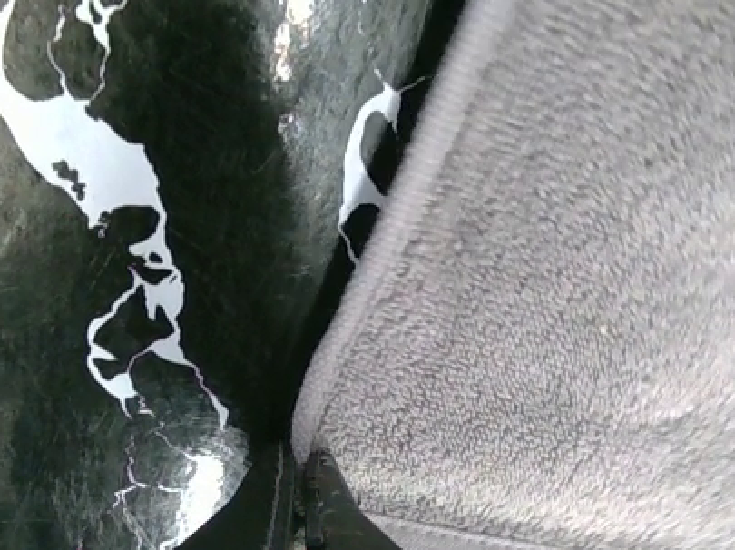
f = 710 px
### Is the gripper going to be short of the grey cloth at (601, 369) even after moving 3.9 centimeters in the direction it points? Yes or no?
No

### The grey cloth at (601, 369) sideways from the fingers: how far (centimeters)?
6.3 centimeters to the right

